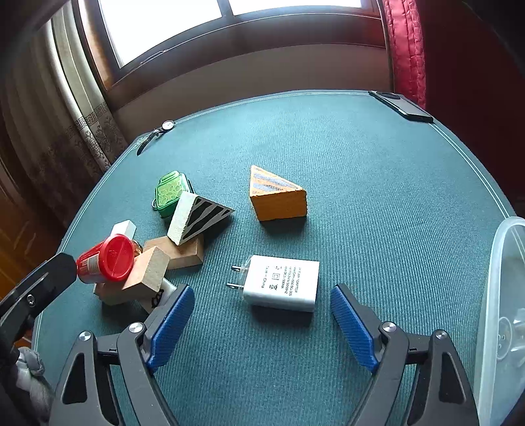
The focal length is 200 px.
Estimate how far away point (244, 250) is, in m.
0.158
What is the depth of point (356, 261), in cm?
13.2
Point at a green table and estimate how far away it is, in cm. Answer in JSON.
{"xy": [377, 183], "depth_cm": 17.1}
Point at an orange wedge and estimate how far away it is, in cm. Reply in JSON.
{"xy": [277, 198], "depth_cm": 14.9}
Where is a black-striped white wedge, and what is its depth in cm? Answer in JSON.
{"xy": [197, 216], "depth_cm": 15.2}
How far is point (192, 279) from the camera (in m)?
0.152
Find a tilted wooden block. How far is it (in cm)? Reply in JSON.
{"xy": [144, 277], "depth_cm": 10.4}
